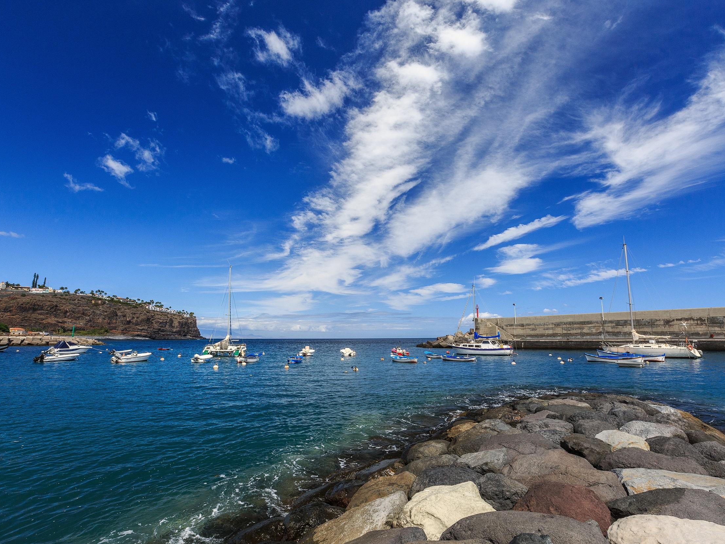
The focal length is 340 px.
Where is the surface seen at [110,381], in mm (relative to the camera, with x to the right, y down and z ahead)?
(-28078, 12391, 38155)

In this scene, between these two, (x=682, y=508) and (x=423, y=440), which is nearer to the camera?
(x=682, y=508)

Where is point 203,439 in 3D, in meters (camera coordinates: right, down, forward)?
(-8.32, 8.78, 17.85)

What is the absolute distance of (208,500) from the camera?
11.4m

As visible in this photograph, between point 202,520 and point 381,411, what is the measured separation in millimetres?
15241

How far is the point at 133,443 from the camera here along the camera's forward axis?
55.4 ft

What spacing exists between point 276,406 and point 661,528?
2377 centimetres

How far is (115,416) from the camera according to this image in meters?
22.3

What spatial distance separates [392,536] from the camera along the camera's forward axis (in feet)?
22.3

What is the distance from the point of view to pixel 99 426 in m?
19.8

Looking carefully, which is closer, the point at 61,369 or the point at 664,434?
the point at 664,434

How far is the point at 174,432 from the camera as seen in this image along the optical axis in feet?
61.7

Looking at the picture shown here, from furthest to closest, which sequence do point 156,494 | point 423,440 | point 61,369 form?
point 61,369
point 423,440
point 156,494

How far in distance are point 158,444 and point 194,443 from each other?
5.39ft

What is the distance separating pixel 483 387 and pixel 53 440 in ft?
110

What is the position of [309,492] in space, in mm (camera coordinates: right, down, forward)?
(-1855, 7700, 11903)

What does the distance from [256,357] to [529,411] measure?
5328cm

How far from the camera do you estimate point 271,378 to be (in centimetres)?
4208

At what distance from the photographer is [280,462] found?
1479cm

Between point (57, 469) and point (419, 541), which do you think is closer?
point (419, 541)

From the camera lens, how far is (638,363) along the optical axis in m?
51.6

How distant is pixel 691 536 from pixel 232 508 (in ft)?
37.3

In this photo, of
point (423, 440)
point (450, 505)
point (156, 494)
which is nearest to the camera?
point (450, 505)
